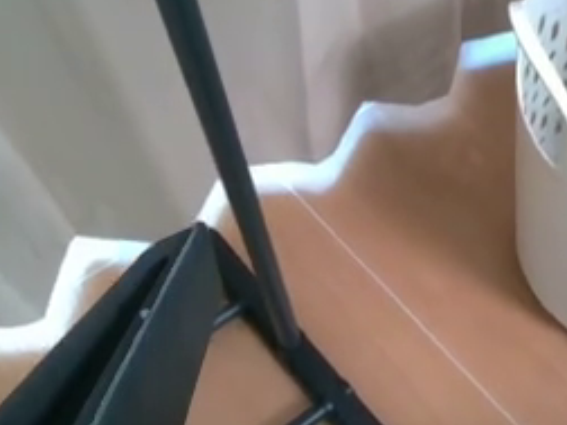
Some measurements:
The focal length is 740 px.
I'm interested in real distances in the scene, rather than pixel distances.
- How distant is the point at 86,59 from the point at 318,32? Reply in plain English.
- Close to 9.9 inches.
- How distant is the point at 289,12 from the point at 311,91? Reply in plain English.
- Close to 4.5 inches.
- How distant is the point at 208,100 from the point at 16,32? Reply in plain English.
- Close to 9.7 inches.
- What is the depth value of the point at 289,12? Reply in plain English.
- 30.0 inches, roughly.
- Estimate the distance from the camera to the point at 311,91. Reply in plain English.
- Its depth is about 33.7 inches.
- I want to know how far the point at 120,70 is from the camera. Reply in plain English.
- About 27.9 inches.
- between the point at 16,32 and the point at 208,100 which is further from camera
Reply in plain English.
- The point at 16,32 lies farther out.
